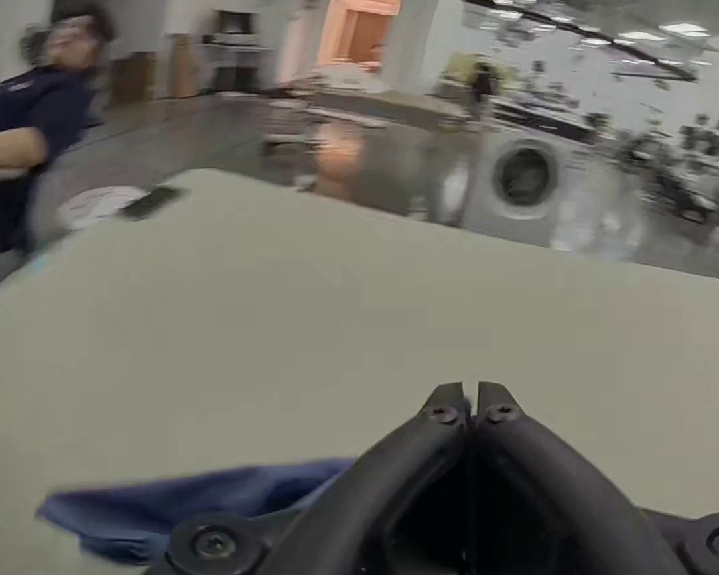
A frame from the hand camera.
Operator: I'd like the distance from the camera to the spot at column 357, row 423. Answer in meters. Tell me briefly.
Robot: The distance from the camera to the spot at column 357, row 423 is 0.43 meters.
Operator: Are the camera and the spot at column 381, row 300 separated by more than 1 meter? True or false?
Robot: false
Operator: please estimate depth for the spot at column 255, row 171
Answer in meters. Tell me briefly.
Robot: In camera coordinates, the spot at column 255, row 171 has a depth of 2.65 meters.
